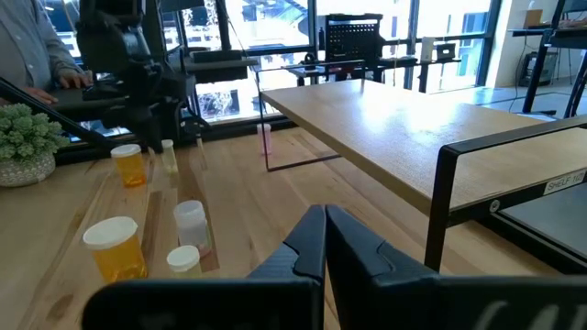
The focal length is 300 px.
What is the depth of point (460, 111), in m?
0.320
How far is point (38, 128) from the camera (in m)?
0.512
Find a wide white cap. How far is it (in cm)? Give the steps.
Location: (188, 211)
Opposite edges: (174, 216), (203, 210)
Apparent size = √((203 - 174)² + (216 - 210)²) = 30 px
Physical size ≈ 3.2 cm
Distance = focal length × physical size / apparent size = 300 × 3.2 / 30 = 32.0 cm
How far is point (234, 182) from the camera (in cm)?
51.6
